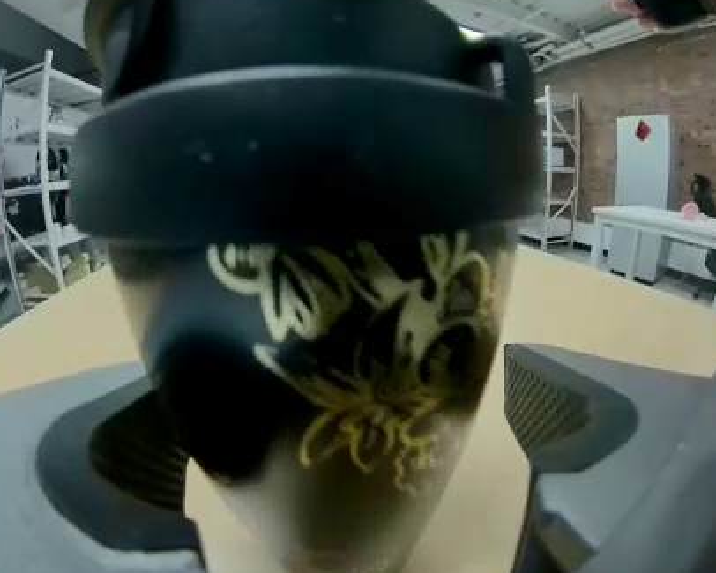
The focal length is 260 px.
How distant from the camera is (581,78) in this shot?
2.039 metres

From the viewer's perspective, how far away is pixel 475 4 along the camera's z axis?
59.78 inches

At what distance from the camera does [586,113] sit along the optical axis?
2186 mm

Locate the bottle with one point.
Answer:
[332, 360]

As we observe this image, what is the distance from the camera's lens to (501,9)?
5.148 feet

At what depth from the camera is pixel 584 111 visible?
86.63 inches
